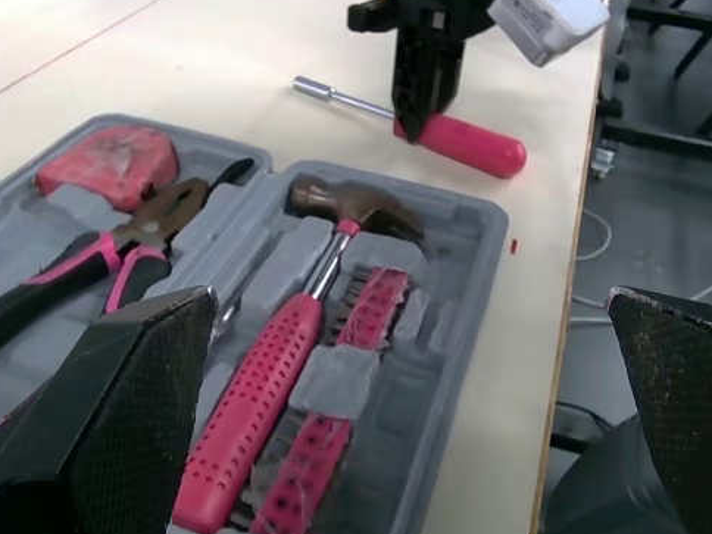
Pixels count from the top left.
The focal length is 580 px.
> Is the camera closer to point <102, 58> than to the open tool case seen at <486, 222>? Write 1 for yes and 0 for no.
0
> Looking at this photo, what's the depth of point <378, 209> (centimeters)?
It's 29.0 cm away.
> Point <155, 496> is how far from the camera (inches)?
Close to 3.0 in.
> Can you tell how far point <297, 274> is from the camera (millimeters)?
Roughly 262 mm from the viewpoint.
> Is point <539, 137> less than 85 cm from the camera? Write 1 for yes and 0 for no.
1
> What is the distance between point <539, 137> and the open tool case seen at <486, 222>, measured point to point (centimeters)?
It comes to 11.8 cm.
